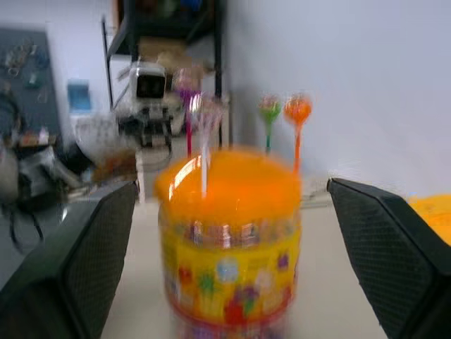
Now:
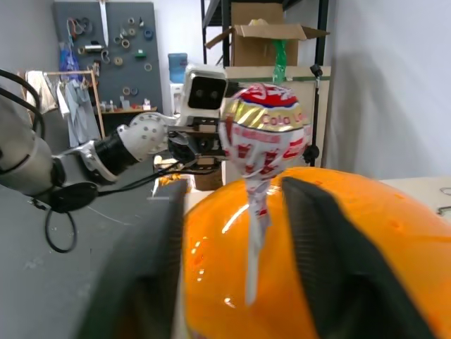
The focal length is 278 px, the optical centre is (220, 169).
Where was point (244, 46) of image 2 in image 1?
hidden
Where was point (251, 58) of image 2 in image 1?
hidden
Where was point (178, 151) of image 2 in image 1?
moved
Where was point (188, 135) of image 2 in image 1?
moved
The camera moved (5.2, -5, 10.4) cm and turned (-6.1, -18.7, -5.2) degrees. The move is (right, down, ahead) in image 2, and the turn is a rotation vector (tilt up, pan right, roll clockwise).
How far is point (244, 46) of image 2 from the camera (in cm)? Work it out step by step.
Match in image 1: hidden, so can't triangulate
Depth by eye ~ 101.3 cm
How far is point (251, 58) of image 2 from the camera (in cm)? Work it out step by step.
Match in image 1: hidden, so can't triangulate
Depth by eye ~ 102.3 cm
